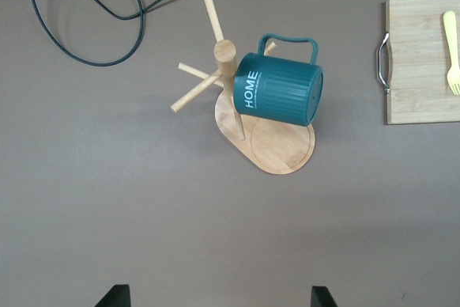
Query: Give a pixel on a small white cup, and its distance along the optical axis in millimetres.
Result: small white cup not found
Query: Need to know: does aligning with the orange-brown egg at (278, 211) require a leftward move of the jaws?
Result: not in the image
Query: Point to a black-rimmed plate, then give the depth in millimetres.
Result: black-rimmed plate not visible
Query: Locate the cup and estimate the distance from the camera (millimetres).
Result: (278, 90), 368 millimeters
